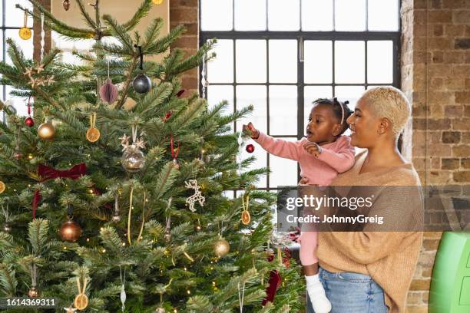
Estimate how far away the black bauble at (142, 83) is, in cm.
190.5
